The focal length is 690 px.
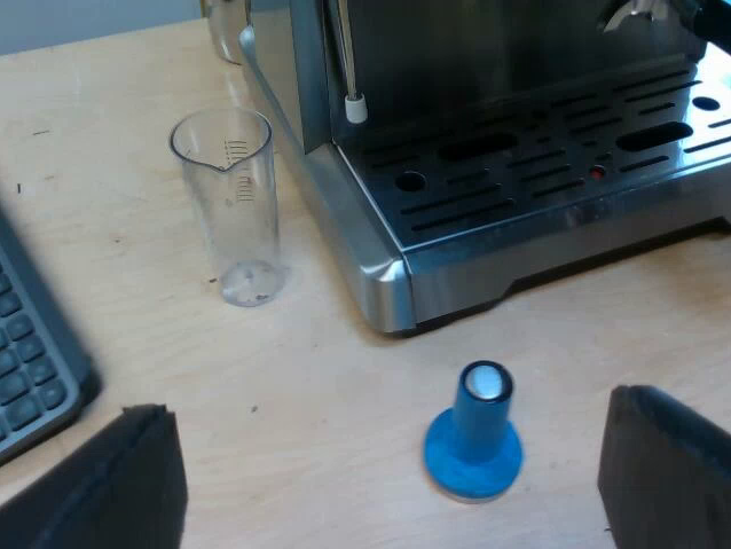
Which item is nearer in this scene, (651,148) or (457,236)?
(457,236)

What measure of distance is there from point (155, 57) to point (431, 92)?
0.312 m

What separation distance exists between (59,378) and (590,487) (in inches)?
11.18

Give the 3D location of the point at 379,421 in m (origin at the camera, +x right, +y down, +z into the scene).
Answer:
(0.008, 0.080, 0.376)

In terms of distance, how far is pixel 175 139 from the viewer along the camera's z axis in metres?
0.369

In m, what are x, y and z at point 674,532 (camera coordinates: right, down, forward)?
(0.043, 0.036, 0.096)

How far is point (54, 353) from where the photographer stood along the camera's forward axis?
0.390 metres

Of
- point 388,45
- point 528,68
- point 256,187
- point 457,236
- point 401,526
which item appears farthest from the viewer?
point 528,68

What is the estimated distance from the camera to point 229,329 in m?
0.423

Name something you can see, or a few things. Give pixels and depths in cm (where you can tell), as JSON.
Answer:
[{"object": "blue tamper", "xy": [474, 434], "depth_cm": 31.8}, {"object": "clear measuring glass", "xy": [234, 211]}]

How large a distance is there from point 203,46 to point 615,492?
63.4 centimetres

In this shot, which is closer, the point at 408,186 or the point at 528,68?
the point at 408,186

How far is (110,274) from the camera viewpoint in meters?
0.458

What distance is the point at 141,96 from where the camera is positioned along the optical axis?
60.5 cm

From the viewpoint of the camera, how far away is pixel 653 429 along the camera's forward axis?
0.099 m

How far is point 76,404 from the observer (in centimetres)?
37.0

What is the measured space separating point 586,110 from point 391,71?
140 millimetres

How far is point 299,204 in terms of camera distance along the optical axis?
1.647 feet
